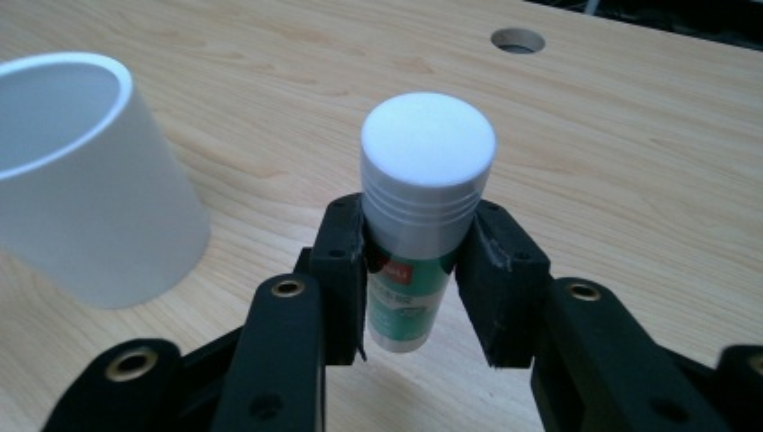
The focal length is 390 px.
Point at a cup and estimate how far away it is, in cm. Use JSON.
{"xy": [81, 180], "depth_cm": 14.6}
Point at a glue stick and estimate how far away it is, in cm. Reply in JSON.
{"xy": [423, 207], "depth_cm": 7.5}
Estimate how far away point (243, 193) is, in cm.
25.3
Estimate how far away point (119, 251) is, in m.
0.176
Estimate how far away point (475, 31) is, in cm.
38.0
